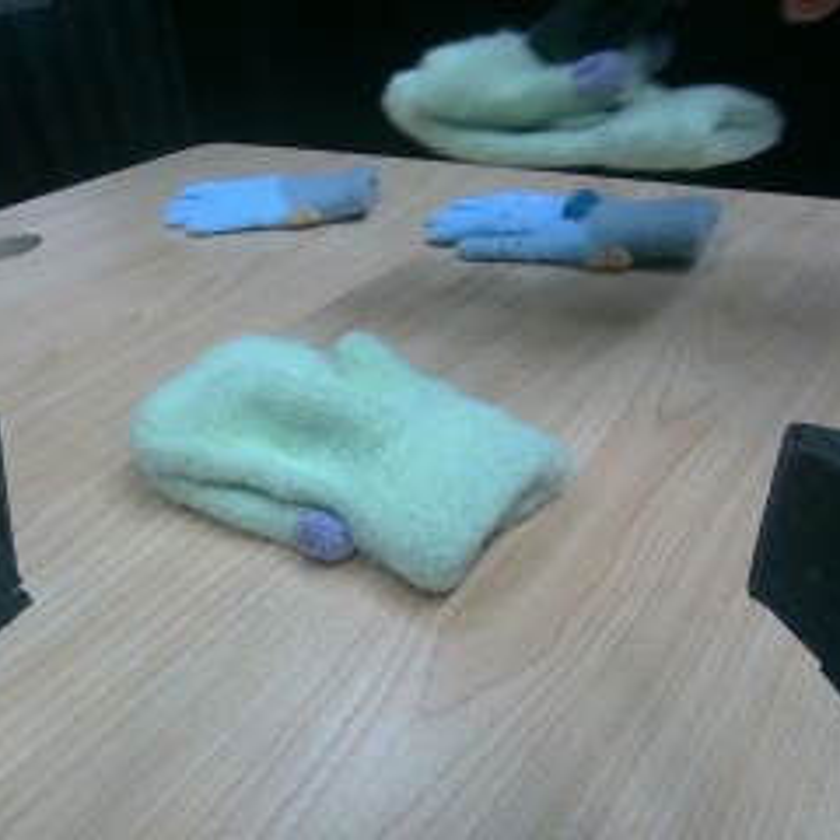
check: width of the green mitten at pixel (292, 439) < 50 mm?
Nope.
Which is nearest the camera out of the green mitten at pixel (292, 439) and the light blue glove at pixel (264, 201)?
The green mitten is nearer.
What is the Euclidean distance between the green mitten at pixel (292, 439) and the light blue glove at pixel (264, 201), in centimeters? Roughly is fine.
Approximately 27 cm.
